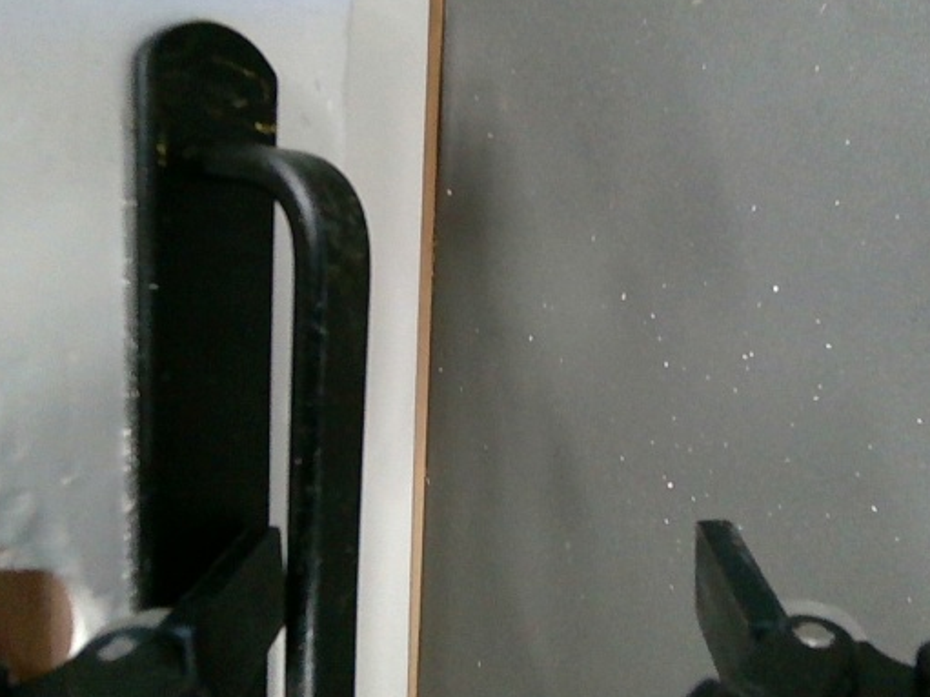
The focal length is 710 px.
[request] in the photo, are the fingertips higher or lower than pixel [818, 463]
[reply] lower
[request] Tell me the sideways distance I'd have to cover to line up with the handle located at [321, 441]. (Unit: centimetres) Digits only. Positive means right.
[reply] -2.8
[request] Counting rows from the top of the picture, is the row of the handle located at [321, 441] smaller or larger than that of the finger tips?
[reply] smaller
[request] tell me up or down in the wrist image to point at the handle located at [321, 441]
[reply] up
